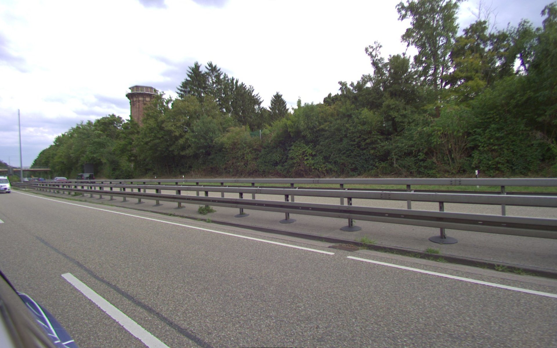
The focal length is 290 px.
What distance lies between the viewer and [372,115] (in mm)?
23668

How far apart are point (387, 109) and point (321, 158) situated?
23.0ft

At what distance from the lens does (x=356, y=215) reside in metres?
6.60

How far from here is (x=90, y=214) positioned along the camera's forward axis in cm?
1156

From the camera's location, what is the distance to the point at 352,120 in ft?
88.5

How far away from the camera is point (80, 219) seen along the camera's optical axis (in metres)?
10.3

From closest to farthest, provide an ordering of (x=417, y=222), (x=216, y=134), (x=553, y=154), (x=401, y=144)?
1. (x=417, y=222)
2. (x=553, y=154)
3. (x=401, y=144)
4. (x=216, y=134)

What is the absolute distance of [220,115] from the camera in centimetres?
4586

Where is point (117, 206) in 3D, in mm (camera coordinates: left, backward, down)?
(7989, -14710, 1635)

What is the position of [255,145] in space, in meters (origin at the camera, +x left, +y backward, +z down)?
(2.24, -34.90, -3.22)

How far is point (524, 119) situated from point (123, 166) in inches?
2777

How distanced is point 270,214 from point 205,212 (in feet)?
8.56

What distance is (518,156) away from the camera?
17.9m

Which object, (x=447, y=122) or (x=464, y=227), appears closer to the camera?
(x=464, y=227)

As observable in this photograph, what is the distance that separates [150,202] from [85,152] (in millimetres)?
79390

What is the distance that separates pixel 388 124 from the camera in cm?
2770

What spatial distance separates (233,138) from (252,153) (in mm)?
3408

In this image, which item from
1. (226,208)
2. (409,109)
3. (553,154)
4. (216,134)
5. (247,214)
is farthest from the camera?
(216,134)

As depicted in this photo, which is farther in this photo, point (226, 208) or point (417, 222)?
point (226, 208)

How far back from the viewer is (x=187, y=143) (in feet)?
148

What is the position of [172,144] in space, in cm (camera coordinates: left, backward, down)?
(1566, -4466, -423)

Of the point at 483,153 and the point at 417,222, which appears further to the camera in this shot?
the point at 483,153

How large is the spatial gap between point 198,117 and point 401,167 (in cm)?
3175
